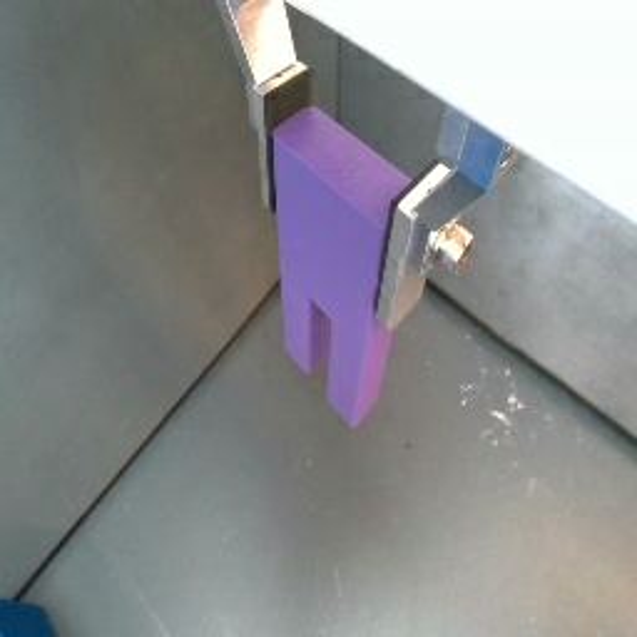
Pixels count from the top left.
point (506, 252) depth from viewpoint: 28.2 cm
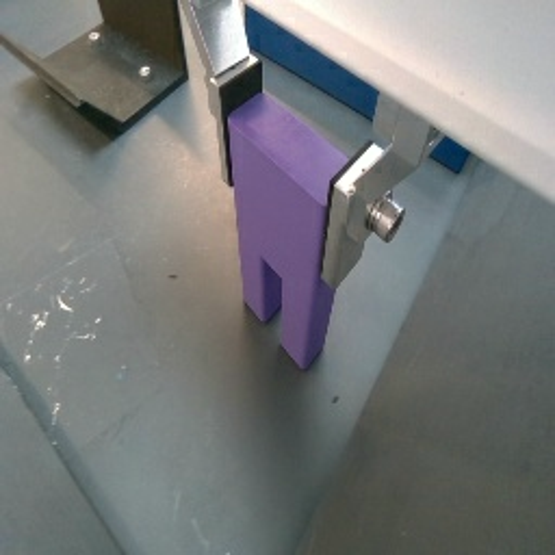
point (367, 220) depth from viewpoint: 11.1 cm
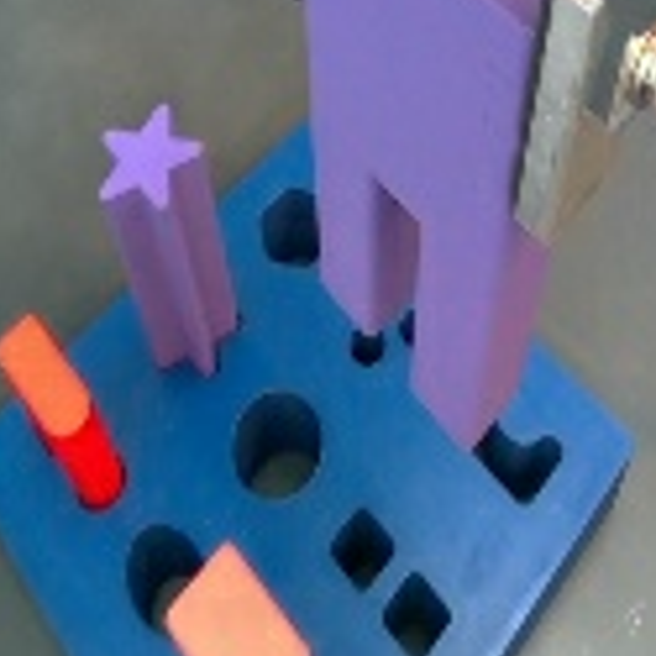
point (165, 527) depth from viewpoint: 38.8 cm
